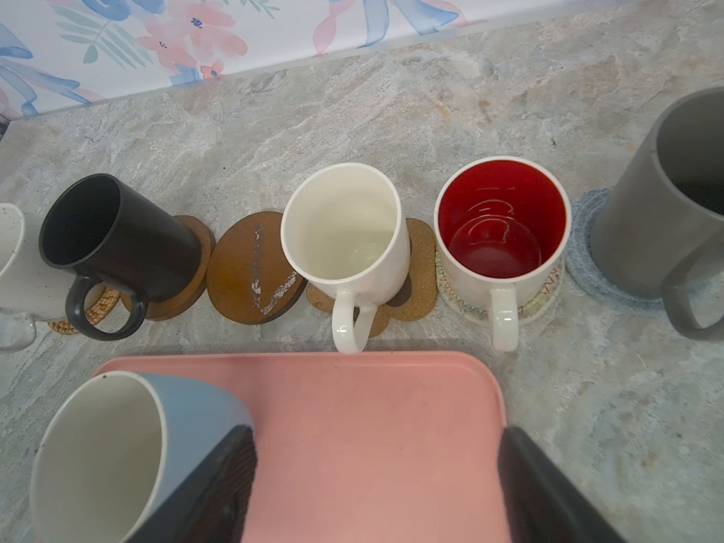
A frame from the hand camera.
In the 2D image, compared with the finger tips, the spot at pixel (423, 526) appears lower.
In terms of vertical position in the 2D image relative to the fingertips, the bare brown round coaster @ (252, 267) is further up.
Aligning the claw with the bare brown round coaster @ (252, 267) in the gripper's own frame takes 13.1 cm to the left and 9.2 cm down.
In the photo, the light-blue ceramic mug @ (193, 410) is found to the left of the gripper.
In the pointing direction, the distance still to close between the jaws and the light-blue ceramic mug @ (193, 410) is 8.4 cm.
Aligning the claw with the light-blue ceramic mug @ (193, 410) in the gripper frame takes 11.2 cm to the left and 8.8 cm down.
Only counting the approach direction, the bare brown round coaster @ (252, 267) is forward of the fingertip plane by 24.7 cm.
